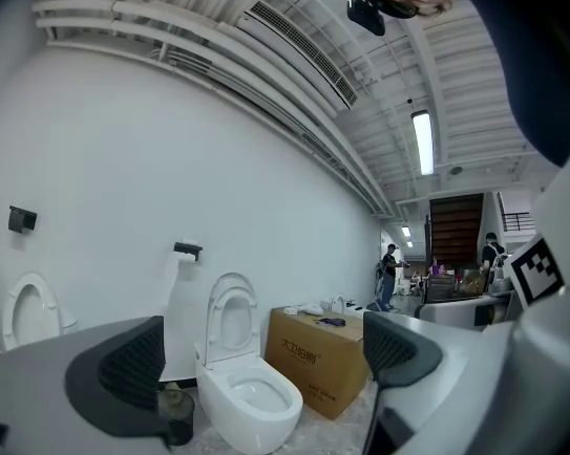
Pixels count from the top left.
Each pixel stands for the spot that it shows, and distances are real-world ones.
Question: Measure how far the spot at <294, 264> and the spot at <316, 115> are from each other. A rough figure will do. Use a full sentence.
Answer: The direct distance between the spot at <294, 264> and the spot at <316, 115> works out to 1.5 meters.

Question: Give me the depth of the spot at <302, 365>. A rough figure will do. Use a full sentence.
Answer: The spot at <302, 365> appears at a camera distance of 0.9 meters.

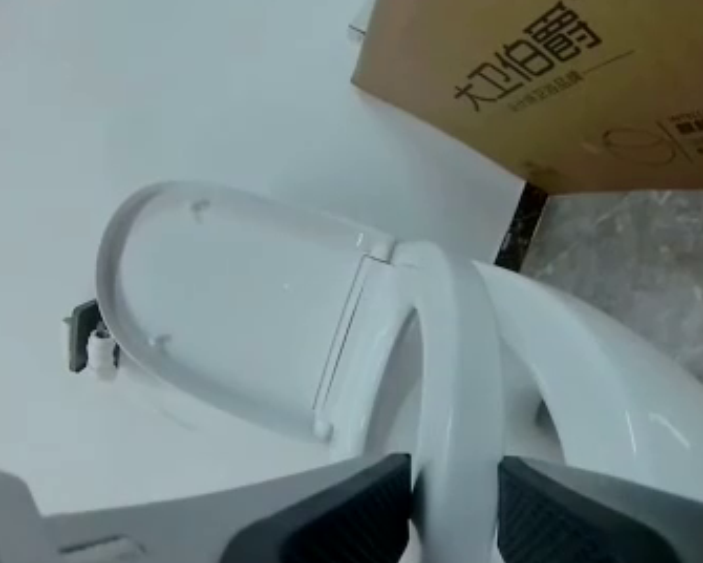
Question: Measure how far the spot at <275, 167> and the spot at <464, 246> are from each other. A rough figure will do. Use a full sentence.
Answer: The direct distance between the spot at <275, 167> and the spot at <464, 246> works out to 0.5 meters.

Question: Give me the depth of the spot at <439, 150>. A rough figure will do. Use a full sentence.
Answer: The spot at <439, 150> appears at a camera distance of 0.8 meters.

